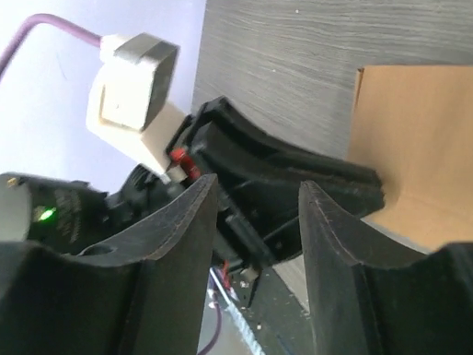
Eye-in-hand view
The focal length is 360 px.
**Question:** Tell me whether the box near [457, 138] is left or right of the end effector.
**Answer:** Right.

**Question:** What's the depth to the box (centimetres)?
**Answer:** Approximately 20.1 centimetres.

